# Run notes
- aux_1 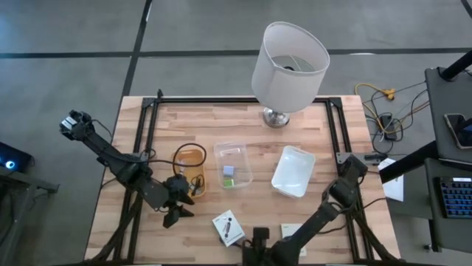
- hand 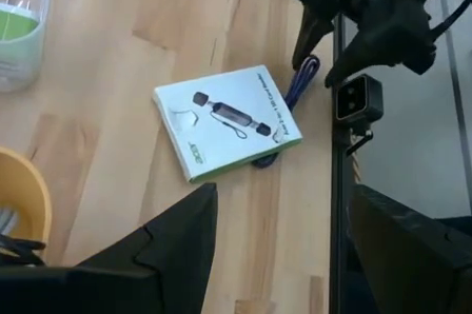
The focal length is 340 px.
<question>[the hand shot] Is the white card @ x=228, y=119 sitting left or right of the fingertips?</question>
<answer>It's left for the white card @ x=228, y=119.</answer>
